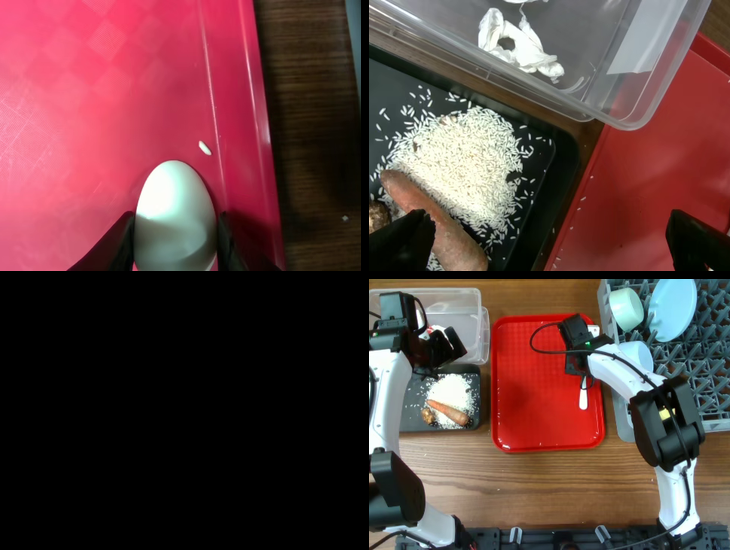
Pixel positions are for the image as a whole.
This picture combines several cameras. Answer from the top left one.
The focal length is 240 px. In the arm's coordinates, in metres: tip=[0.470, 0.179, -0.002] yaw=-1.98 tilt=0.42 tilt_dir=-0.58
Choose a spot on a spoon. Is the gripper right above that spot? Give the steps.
Spoon: at (174, 203)
Where the gripper would land: (174, 224)
Error right in the image ≈ -0.001 m
Error up in the image ≈ 0.009 m
Image right, in the arm's axes = (cos(yaw), sin(yaw)) = (cos(-1.98), sin(-1.98)) = (-0.398, -0.917)
Image up, in the arm's axes = (-sin(yaw), cos(yaw)) = (0.917, -0.398)
Move = error right × image right + error up × image up = -0.001 × (-0.398, -0.917) + 0.009 × (0.917, -0.398) = (0.009, -0.003) m
Goal = tip + move = (0.470, 0.179) + (0.009, -0.003) = (0.479, 0.176) m
Distance to move = √(0.009² + (-0.003)²) = 0.009 m
Lined up (within 0.02 m)? 0.009 < 0.02, so yes
